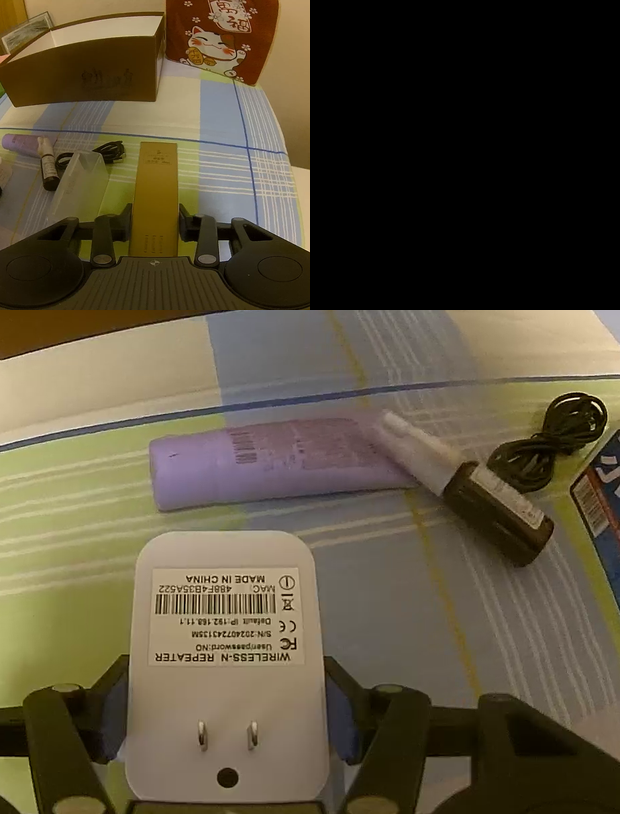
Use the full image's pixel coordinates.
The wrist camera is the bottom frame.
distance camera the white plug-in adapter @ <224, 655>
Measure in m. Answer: Estimated at 0.135 m.
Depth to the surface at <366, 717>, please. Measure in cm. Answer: It's 10.6 cm away.
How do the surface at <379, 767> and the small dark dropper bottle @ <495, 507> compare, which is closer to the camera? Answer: That's the surface at <379, 767>.
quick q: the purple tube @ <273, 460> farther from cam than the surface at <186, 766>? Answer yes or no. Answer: Yes
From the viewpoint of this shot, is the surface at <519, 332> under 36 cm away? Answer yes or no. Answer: Yes
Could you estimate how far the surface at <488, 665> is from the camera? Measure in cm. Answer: The camera is 18.6 cm from the surface at <488, 665>.
